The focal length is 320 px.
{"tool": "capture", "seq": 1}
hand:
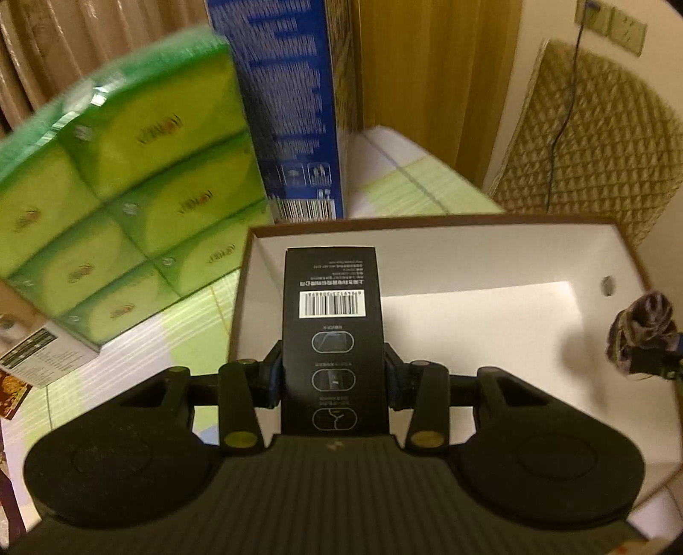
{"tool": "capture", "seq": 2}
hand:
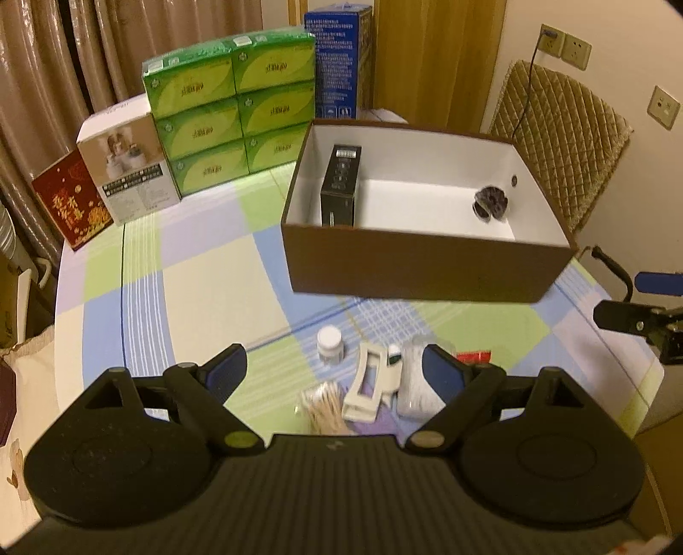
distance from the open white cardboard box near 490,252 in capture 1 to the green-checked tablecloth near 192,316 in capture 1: 30.6 centimetres.
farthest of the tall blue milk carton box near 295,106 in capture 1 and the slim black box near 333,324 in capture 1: The tall blue milk carton box.
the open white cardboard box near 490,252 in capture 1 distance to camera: 25.1 centimetres.
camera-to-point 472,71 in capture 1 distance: 52.3 centimetres.
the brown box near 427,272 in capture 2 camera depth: 34.0 centimetres.
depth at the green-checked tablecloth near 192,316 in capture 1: 32.3 centimetres.
